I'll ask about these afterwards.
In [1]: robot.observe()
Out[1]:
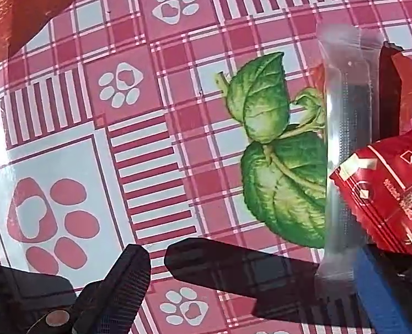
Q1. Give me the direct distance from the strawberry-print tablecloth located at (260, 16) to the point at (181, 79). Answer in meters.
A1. 0.041 metres

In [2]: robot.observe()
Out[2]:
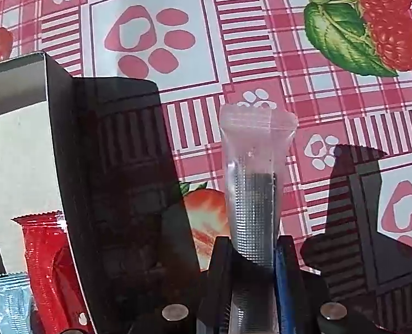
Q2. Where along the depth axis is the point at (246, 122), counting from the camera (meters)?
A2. 0.118 metres

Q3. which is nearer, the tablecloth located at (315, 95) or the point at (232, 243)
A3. The point at (232, 243)

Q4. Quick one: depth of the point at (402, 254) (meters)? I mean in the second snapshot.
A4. 0.158 metres

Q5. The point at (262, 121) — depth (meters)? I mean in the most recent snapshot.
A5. 0.121 metres

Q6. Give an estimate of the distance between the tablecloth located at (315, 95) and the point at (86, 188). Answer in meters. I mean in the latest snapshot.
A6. 0.125 metres

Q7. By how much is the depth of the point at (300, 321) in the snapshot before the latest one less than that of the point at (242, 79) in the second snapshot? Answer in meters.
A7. 0.040 metres

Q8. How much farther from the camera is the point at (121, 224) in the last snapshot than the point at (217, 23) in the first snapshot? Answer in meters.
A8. 0.034 metres

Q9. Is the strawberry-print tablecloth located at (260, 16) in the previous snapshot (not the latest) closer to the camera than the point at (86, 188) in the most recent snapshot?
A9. Yes

